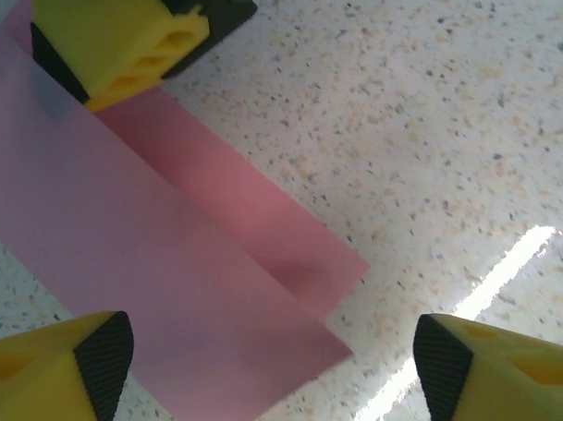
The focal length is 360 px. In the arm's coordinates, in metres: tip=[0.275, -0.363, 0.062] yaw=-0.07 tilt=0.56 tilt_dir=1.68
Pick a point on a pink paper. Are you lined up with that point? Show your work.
Pink paper: pixel (295, 247)
Spot straight below the gripper: (286, 294)
Error right in the picture ~ 0.004 m
Error up in the picture ~ 0.018 m
Picture right, in the arm's axes = (cos(yaw), sin(yaw)) = (cos(-0.07), sin(-0.07)) = (0.998, -0.070)
Picture up, in the arm's axes = (-sin(yaw), cos(yaw)) = (0.070, 0.998)
Move = error right * picture right + error up * picture up = 0.004 * (0.998, -0.070) + 0.018 * (0.070, 0.998) = (0.005, 0.018) m
Target = tip + move = (0.275, -0.363) + (0.005, 0.018) = (0.280, -0.345) m
Length of the move = sqrt(0.005**2 + 0.018**2) = 0.019 m
Lined up (within 0.02 m)? 0.019 < 0.02, so yes
